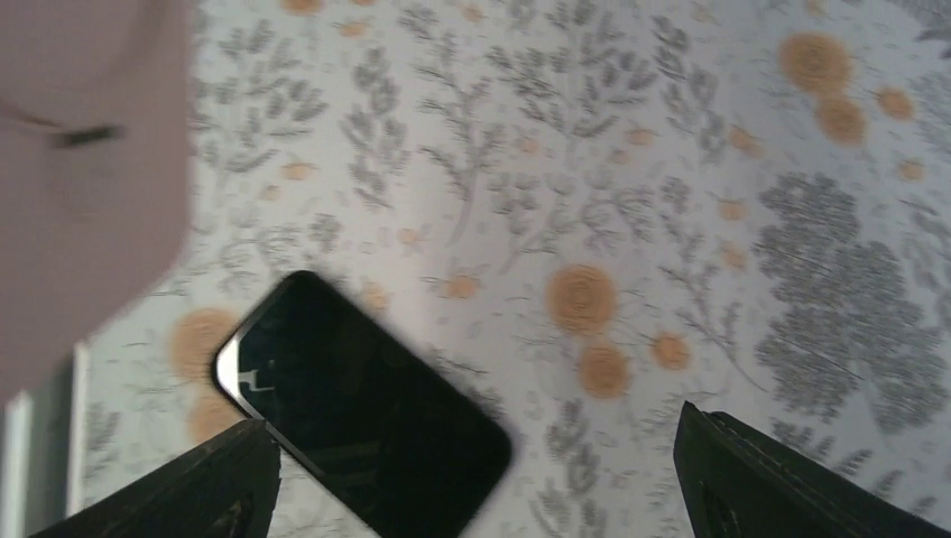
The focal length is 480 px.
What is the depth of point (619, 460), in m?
0.249
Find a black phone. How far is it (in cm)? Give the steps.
Location: (394, 439)
Edges: (249, 316), (476, 511)
Apparent size = sqrt((476 - 249)^2 + (511 - 316)^2) = 299 px
Real size: about 15.0 cm
Depth = focal length * real size / apparent size = 480 * 15.0 / 299 = 24.1 cm
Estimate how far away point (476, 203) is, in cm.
27.6
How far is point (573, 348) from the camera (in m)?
0.260
